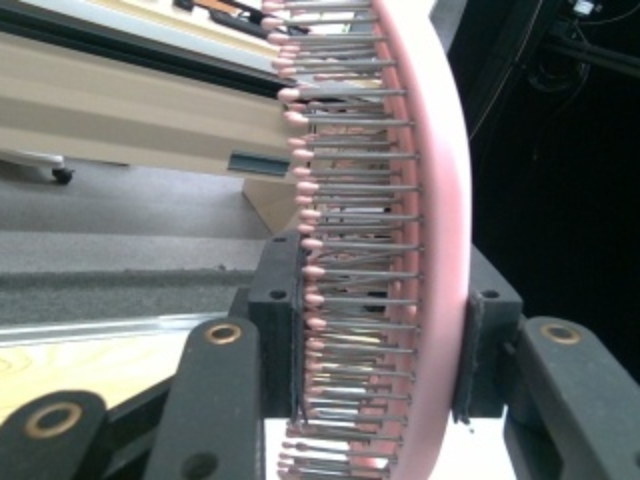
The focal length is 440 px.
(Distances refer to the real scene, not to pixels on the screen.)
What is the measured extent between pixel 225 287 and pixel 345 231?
141.3 centimetres

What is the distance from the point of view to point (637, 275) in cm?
106.2

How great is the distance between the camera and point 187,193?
1.896 meters

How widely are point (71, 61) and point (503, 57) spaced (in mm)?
1140

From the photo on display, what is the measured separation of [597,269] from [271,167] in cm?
101.1

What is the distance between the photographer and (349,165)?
9.4 cm

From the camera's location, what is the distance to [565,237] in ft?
4.025

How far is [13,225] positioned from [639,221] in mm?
1758

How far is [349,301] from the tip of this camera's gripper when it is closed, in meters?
0.022

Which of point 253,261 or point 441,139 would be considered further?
point 253,261

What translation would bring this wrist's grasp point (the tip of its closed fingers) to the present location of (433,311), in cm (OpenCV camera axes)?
(1.3, 0.6, -2.9)

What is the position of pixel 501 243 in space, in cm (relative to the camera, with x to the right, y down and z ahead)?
(58.5, 1.0, 140.2)

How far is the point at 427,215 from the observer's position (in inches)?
3.27

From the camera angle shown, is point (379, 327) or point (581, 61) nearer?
point (379, 327)

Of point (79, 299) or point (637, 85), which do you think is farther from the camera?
point (79, 299)

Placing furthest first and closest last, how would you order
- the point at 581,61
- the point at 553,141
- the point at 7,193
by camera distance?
the point at 7,193 → the point at 553,141 → the point at 581,61

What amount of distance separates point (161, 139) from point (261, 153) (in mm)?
317

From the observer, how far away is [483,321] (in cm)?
8.2

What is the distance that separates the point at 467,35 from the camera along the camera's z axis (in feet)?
4.033

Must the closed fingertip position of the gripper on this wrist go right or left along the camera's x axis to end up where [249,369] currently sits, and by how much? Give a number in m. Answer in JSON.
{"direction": "left", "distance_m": 0.020}

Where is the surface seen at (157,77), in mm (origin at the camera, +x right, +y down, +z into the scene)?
(-435, -435, 1152)

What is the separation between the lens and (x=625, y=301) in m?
1.083

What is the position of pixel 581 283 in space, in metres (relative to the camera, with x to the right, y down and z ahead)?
(0.712, 0.117, 1.180)

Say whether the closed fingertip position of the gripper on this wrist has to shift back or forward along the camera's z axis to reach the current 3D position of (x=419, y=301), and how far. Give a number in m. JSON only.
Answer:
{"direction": "back", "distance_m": 0.026}

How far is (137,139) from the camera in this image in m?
1.227

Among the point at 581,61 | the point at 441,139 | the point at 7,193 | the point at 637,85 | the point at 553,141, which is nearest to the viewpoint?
the point at 441,139

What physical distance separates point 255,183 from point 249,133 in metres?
0.612
